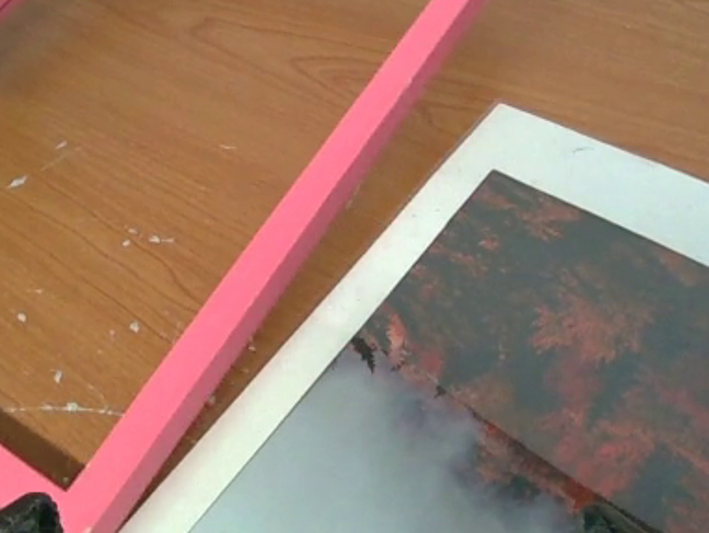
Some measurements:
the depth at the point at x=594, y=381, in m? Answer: approx. 0.337 m
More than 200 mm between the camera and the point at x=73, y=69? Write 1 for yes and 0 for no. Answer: 1
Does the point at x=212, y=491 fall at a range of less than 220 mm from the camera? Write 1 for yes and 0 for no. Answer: 0
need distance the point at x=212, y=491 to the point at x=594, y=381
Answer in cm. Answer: approx. 18.0 cm
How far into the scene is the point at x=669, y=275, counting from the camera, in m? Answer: approx. 0.369 m
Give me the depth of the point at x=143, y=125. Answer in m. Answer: approx. 0.474 m
